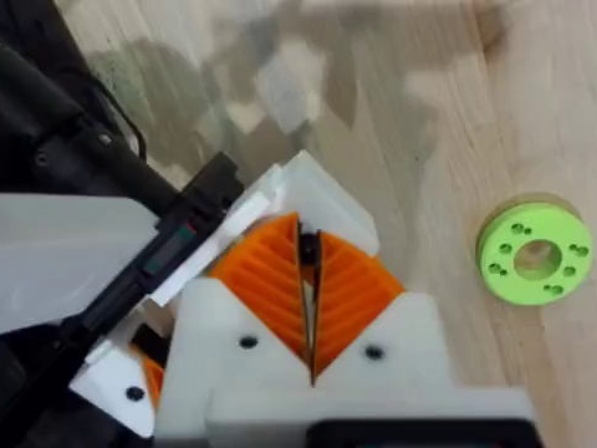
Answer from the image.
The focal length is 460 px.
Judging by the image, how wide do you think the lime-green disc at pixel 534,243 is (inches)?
~3.5 in
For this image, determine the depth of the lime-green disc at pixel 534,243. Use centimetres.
~38.3 cm
